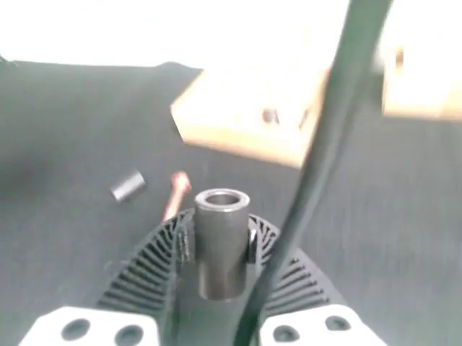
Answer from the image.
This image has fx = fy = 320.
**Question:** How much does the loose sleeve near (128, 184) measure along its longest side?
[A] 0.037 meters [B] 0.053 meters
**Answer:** A

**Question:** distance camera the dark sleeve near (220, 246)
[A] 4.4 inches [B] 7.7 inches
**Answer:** A

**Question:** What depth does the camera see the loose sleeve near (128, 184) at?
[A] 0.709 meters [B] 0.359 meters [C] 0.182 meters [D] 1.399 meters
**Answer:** B

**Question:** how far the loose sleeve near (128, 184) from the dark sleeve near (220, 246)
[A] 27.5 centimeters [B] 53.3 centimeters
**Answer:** A

